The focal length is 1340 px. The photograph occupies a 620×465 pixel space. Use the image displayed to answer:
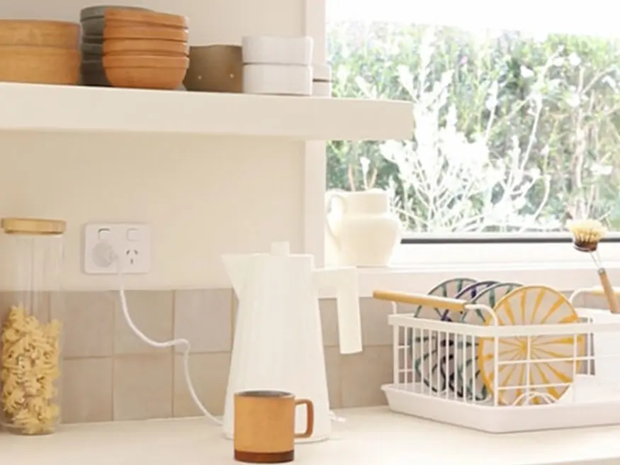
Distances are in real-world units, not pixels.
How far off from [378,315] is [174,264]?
0.43 metres

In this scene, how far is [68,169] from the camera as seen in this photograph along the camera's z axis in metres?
2.35

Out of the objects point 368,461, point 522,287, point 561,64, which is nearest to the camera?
point 368,461

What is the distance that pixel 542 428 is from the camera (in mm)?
2295

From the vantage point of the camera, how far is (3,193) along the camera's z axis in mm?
2303

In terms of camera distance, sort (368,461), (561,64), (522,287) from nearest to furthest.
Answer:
(368,461) < (522,287) < (561,64)

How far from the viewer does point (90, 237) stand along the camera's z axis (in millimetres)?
2357

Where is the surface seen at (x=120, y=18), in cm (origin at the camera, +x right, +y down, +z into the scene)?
(-30, -34, 215)

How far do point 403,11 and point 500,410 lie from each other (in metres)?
0.99

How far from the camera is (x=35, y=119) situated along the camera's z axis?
2.05 m

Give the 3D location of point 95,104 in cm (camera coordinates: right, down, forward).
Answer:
(-33, -20, 208)

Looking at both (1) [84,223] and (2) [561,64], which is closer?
(1) [84,223]

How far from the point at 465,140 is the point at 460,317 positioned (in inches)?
24.7

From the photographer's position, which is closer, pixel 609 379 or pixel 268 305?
pixel 268 305

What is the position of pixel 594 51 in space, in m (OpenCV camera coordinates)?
(0.66, -0.42, 3.10)

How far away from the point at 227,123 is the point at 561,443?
29.5 inches

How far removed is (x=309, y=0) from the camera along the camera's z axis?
2.54 meters

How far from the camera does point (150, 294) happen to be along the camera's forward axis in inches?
94.6

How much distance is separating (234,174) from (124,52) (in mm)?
413

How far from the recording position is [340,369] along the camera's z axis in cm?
257

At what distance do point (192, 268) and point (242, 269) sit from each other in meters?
0.23

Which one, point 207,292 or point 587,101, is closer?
point 207,292

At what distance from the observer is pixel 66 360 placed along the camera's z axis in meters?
2.34
